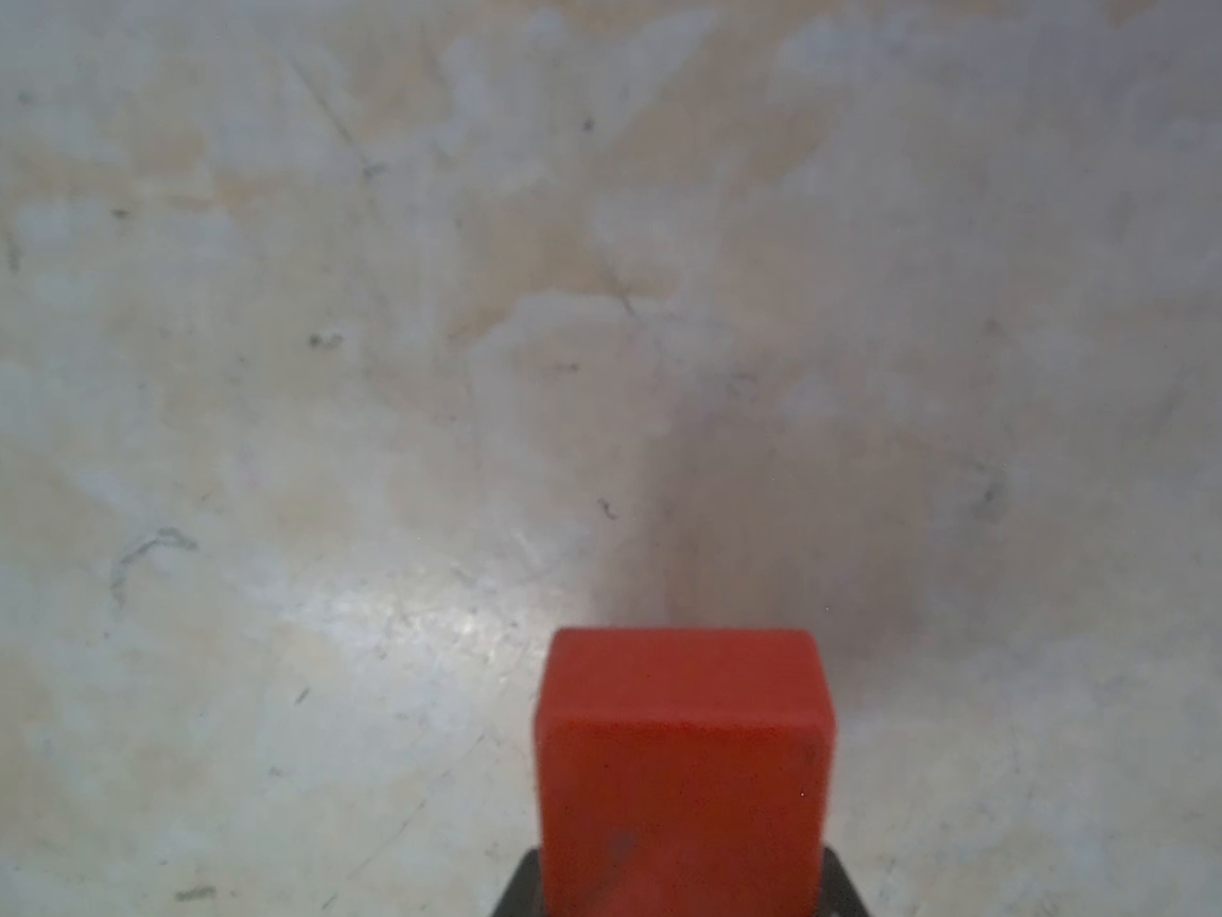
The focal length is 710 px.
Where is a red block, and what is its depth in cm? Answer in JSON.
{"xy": [686, 730], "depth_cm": 7.0}
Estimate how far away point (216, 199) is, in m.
0.08
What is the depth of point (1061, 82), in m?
0.08
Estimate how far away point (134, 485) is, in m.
0.10
